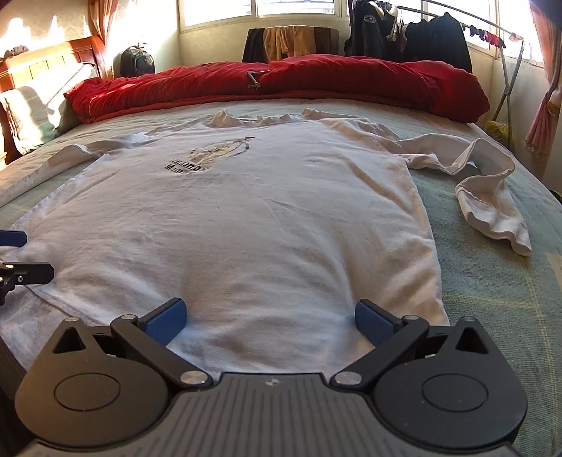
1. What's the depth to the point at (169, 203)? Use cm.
23.0
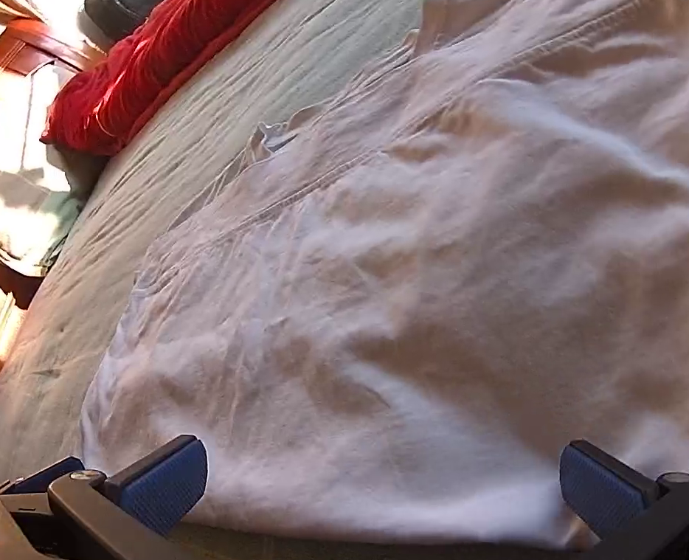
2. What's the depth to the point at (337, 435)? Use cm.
20.1
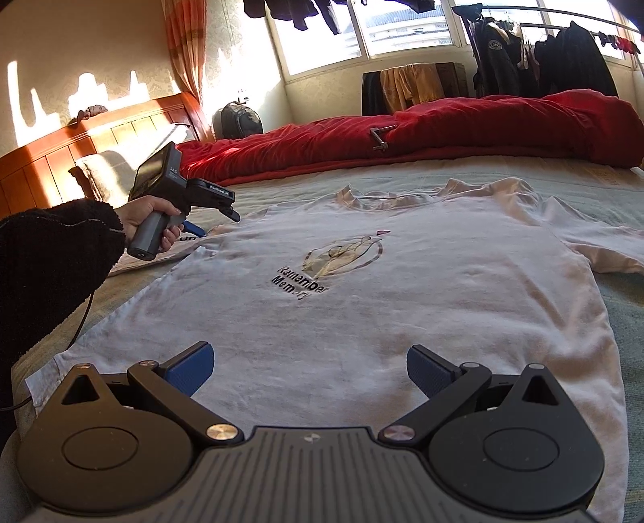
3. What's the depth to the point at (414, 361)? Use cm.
11.9
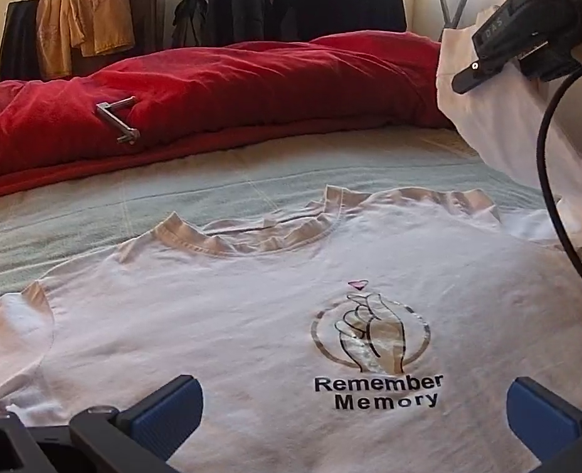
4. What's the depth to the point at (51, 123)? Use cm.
64.5
